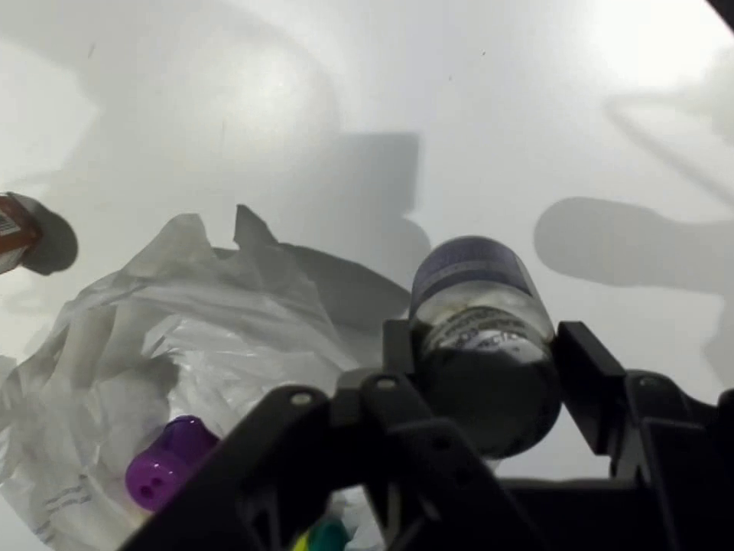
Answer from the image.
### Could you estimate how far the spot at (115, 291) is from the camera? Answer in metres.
About 0.30 metres from the camera.

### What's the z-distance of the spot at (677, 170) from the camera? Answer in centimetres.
Somewhere near 33 centimetres.

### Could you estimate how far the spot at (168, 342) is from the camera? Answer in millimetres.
About 392 millimetres.

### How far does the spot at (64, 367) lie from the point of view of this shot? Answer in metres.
Roughly 0.34 metres from the viewpoint.

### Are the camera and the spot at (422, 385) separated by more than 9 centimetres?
yep

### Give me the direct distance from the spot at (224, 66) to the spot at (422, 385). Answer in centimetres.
That's roughly 28 centimetres.

